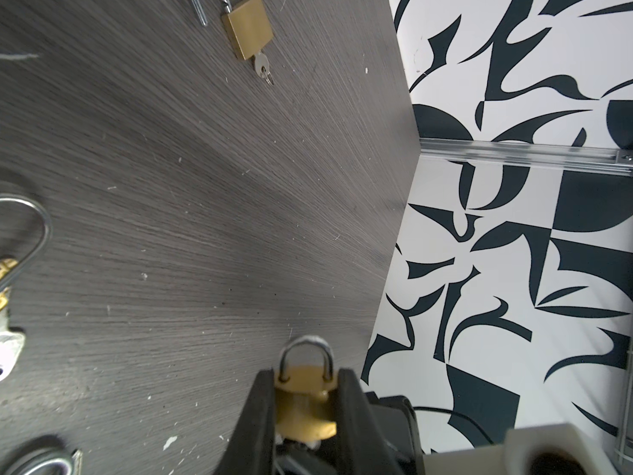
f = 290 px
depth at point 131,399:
185 mm.
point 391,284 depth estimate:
749 mm.
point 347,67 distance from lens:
335 mm.
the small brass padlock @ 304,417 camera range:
77 mm.
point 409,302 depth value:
722 mm.
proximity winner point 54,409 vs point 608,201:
Point 54,409.
